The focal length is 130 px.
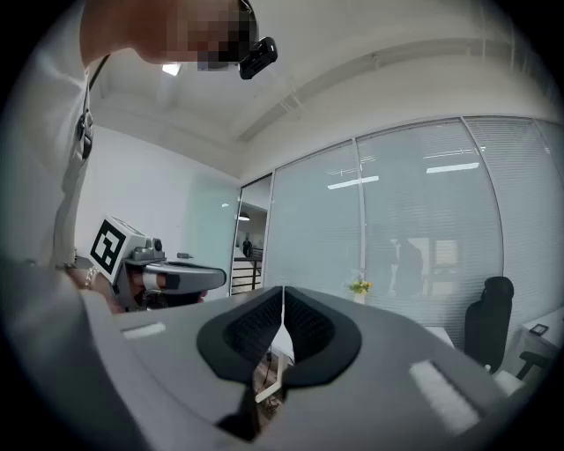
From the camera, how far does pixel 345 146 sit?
1177 millimetres

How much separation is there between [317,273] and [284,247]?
1.544 feet

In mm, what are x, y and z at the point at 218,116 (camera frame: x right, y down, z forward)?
(-1264, -2042, 2065)

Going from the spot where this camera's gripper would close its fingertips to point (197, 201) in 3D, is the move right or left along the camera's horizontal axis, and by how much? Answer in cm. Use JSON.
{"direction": "left", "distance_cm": 134.0}

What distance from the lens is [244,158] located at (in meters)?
2.654

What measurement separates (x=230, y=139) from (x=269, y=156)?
1142 millimetres

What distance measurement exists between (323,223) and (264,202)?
72.26 inches

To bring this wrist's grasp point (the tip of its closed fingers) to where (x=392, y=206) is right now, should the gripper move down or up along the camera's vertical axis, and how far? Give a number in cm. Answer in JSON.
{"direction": "up", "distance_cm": 15.7}

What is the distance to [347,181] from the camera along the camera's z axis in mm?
1102

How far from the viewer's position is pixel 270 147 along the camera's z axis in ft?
6.845

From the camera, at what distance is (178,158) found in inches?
64.59

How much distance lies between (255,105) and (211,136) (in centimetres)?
99.6

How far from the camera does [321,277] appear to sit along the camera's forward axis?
1079mm

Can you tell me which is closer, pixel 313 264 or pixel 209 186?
pixel 313 264

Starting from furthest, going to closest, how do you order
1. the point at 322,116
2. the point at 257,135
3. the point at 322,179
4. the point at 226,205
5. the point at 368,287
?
the point at 257,135 → the point at 226,205 → the point at 322,116 → the point at 322,179 → the point at 368,287

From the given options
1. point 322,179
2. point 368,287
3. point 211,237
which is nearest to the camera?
point 368,287

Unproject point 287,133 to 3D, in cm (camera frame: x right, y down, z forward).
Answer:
(6.6, -135.7, 185.2)

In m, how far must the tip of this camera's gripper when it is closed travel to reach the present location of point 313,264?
1.143

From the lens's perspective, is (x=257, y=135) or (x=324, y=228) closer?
(x=324, y=228)

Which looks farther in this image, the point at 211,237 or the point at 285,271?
the point at 211,237

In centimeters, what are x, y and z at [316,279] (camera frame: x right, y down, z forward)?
(29.4, 52.2, 110.1)

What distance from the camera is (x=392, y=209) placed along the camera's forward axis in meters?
0.812

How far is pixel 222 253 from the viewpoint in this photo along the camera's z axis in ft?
6.952

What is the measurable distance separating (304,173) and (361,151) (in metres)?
0.646

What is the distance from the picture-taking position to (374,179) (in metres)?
0.935

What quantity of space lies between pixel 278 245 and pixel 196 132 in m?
2.418

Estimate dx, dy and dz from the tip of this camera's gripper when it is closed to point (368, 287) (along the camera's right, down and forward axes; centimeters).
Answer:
(56.3, 38.4, 62.2)
